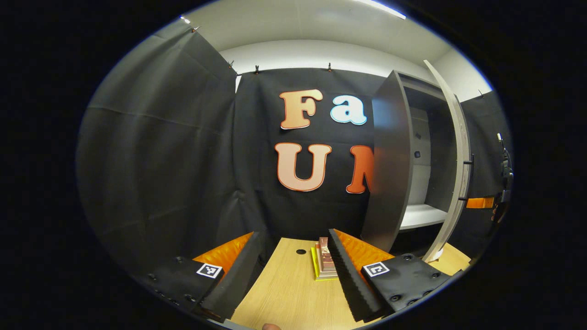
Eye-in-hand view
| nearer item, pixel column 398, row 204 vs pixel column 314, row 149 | pixel column 398, row 204 |
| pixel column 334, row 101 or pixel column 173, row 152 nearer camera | pixel column 173, row 152 |
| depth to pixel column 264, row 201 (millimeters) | 946 |
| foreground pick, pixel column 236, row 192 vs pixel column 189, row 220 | pixel column 189, row 220 |
